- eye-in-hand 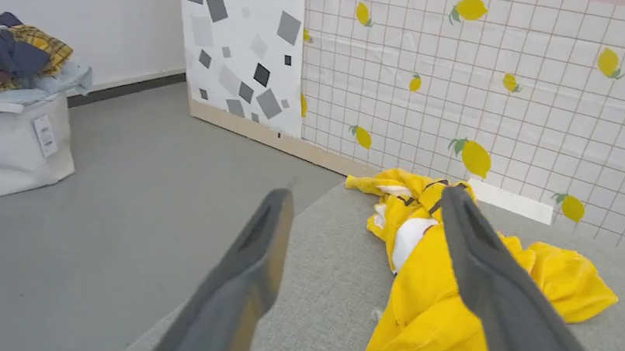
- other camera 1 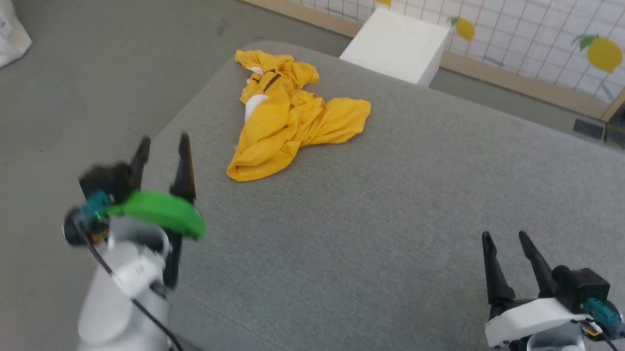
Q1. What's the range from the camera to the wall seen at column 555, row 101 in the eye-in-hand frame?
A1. Roughly 793 mm.

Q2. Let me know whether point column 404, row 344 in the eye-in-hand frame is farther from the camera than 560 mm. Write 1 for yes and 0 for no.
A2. 0

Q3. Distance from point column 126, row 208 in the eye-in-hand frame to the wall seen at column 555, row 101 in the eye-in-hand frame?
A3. Roughly 1122 mm.

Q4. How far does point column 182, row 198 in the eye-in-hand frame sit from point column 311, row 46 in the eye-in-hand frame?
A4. Roughly 577 mm.

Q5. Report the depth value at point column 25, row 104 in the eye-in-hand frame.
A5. Roughly 1009 mm.

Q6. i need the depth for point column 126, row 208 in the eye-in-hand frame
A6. Roughly 1087 mm.

